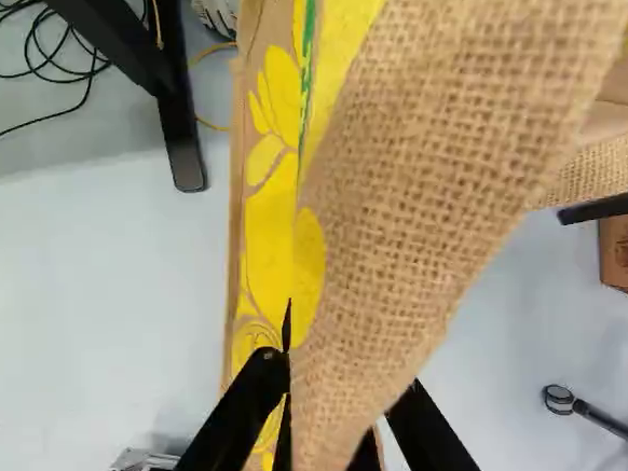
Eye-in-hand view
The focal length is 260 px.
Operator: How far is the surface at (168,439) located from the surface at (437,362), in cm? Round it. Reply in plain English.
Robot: ~73 centimeters
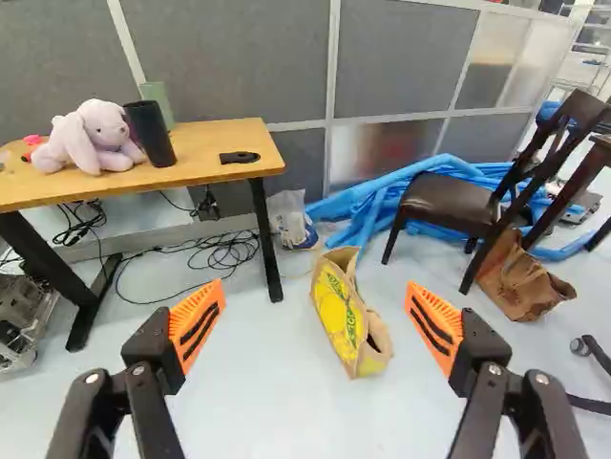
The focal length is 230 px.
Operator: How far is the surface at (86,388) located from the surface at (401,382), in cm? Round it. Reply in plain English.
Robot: ~104 centimeters
